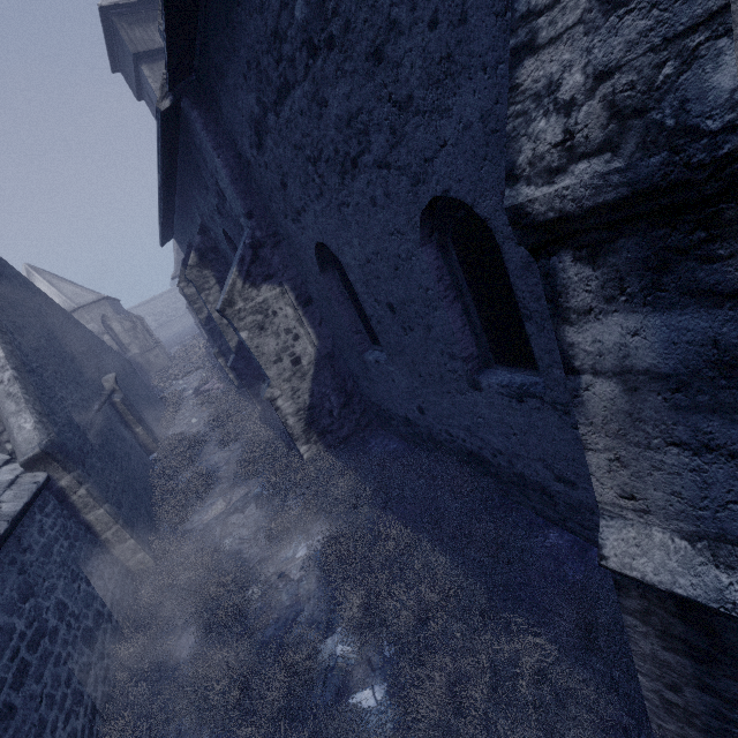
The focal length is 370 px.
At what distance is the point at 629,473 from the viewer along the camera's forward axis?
72.1 inches

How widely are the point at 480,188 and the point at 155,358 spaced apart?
3609 cm

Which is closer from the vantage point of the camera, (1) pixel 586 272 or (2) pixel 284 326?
(1) pixel 586 272

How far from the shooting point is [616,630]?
3244mm

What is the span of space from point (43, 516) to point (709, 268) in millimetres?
8323

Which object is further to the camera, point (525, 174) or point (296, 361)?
point (296, 361)

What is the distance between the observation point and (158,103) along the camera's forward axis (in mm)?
5949

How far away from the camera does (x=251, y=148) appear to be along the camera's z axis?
18.9ft

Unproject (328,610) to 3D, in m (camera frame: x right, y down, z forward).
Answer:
(-0.55, 3.25, 4.96)

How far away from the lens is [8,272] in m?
11.4

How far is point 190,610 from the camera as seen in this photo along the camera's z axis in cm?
559

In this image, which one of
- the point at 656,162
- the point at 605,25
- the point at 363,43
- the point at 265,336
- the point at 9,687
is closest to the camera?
the point at 656,162

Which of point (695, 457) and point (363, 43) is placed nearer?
point (695, 457)

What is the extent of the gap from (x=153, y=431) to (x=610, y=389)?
15.9 m

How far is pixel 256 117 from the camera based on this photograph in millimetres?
5074

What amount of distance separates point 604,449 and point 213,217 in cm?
931

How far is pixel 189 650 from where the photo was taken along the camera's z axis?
5383mm

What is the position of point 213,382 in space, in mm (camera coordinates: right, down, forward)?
(-8144, 696, 19375)

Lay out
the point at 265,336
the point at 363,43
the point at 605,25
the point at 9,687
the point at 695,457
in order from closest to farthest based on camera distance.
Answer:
1. the point at 605,25
2. the point at 695,457
3. the point at 363,43
4. the point at 9,687
5. the point at 265,336

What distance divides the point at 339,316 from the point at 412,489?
127 inches

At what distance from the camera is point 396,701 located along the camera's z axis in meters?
3.52

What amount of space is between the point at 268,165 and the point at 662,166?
5674mm

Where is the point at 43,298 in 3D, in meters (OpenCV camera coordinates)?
(-11.24, -2.45, 12.73)
